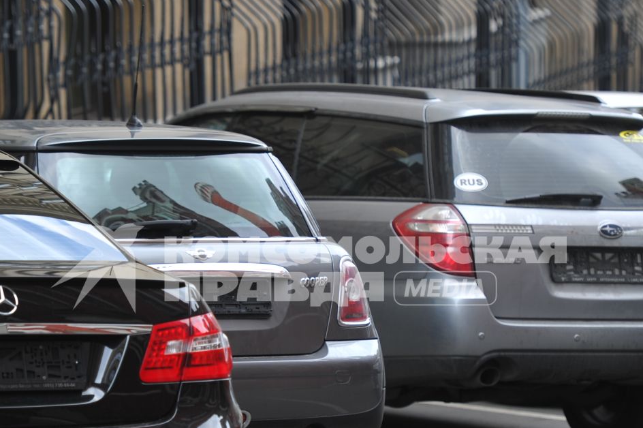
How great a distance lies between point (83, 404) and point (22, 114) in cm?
1620

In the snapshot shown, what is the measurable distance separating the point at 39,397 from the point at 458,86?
26.9 meters

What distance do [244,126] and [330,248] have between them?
468 centimetres

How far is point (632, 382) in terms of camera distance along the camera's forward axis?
1873 centimetres

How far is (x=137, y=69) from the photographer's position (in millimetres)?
26167

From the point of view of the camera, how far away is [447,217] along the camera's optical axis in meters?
17.9

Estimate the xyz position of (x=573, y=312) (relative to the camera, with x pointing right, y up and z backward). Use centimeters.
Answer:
(112, -44, -1814)

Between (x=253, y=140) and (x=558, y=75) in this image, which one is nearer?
(x=253, y=140)

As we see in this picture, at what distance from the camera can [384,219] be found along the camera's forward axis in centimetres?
1825

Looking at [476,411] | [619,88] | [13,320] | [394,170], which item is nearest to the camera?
[13,320]

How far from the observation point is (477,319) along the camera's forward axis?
17779mm

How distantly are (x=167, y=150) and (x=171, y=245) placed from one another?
57cm

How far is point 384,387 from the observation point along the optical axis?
16.0m

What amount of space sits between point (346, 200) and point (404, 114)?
0.48m

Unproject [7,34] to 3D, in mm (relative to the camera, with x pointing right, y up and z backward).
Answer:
(-2036, 1162, -26432)

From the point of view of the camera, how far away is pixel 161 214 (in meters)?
15.3

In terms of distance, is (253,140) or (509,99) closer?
(253,140)

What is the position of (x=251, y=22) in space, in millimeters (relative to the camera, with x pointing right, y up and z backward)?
(-550, 1491, -31865)

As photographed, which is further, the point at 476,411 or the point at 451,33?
the point at 451,33

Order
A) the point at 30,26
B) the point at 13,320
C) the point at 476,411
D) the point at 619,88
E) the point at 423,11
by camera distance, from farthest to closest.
1. the point at 619,88
2. the point at 423,11
3. the point at 30,26
4. the point at 476,411
5. the point at 13,320

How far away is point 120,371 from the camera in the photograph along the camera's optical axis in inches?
436

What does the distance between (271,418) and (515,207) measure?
3.19 m

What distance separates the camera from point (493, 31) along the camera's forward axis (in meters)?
39.7
